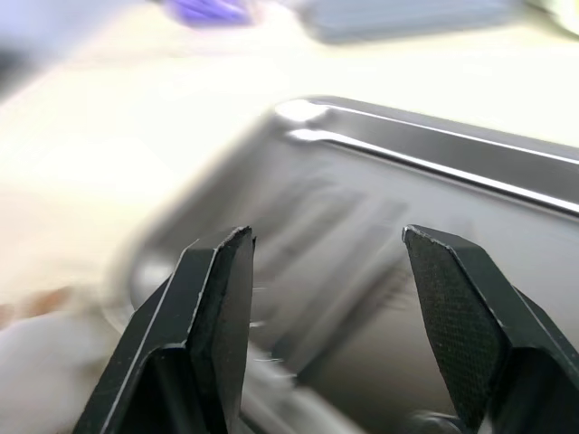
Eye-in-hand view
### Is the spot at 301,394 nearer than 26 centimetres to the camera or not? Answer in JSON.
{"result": true}

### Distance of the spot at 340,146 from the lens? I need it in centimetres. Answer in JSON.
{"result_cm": 27.6}

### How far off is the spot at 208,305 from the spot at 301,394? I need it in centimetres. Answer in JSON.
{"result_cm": 10.8}

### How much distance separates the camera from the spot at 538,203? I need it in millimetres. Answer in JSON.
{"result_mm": 201}

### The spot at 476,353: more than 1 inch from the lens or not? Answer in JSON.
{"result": true}

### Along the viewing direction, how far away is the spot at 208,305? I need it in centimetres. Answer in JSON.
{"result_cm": 6.2}

